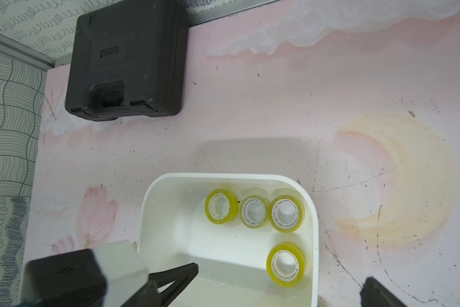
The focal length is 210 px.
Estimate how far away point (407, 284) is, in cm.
24.1
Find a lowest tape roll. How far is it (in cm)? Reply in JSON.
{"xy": [285, 265], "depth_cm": 28.9}
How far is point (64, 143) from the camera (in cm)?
52.0
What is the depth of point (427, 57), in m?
0.260
